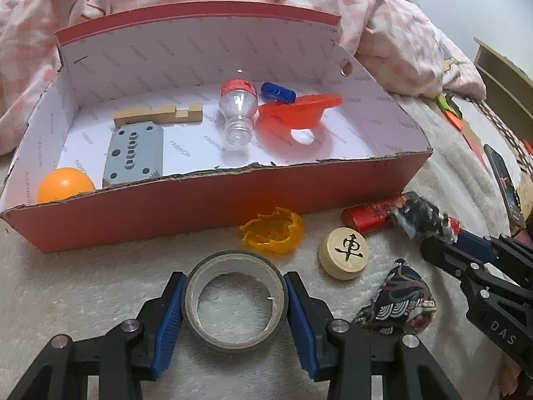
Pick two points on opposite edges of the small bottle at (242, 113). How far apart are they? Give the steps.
Real size ~ 2.4 cm
Opposite edges: (222, 113), (255, 113)
Apparent size = 255 - 222 = 33 px
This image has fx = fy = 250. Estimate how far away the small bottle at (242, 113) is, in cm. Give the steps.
Distance from the camera = focal length * real size / apparent size = 250 * 2.4 / 33 = 18.2 cm
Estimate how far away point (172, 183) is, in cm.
10.5
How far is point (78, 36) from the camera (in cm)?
14.5
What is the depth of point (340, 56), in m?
0.204
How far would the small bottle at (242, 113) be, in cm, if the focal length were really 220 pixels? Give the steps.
Distance from the camera = focal length * real size / apparent size = 220 * 2.4 / 33 = 16.0 cm
